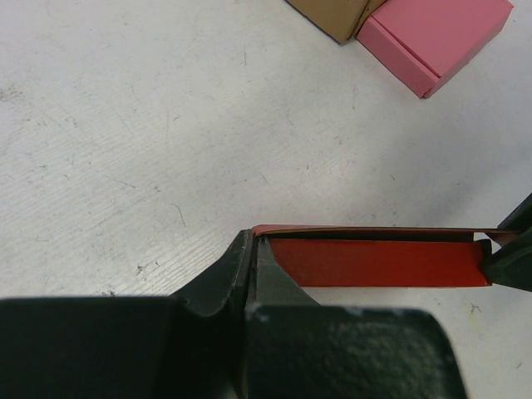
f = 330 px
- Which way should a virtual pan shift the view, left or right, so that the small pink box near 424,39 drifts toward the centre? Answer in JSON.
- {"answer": "right"}
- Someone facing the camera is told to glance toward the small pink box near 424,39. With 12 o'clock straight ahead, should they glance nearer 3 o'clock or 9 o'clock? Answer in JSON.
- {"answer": "9 o'clock"}
